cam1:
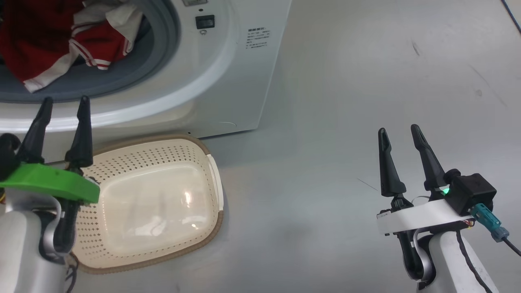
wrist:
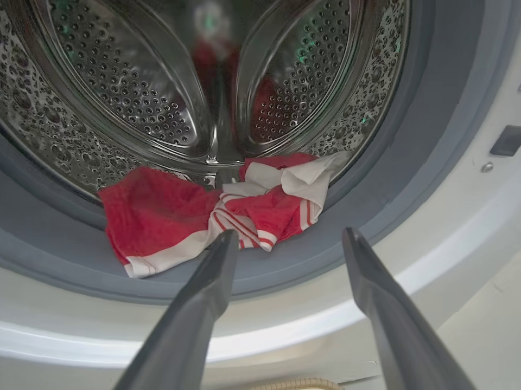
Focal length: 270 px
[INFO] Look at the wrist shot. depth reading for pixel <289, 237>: 21.7 cm.
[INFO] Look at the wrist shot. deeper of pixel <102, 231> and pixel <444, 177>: Pixel <102, 231>.
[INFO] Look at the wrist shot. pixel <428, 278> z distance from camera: 21.8 cm.
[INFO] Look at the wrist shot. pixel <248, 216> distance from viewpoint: 23.2 cm.
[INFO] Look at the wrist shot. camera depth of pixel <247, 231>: 22.5 cm.
